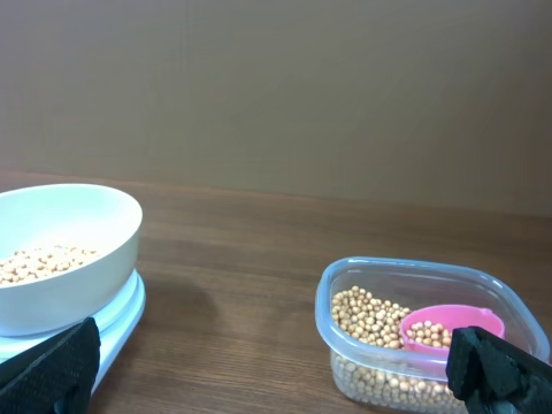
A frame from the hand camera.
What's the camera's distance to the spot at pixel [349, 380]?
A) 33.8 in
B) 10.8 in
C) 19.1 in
B
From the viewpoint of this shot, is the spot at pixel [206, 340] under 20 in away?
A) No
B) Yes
B
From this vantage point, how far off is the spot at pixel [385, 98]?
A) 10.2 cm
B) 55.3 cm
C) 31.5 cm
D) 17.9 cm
B
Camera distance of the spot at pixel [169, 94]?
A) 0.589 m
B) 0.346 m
A
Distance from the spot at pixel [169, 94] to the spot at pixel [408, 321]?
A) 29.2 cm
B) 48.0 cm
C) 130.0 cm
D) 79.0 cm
B
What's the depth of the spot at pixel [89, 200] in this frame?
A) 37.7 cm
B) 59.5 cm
A
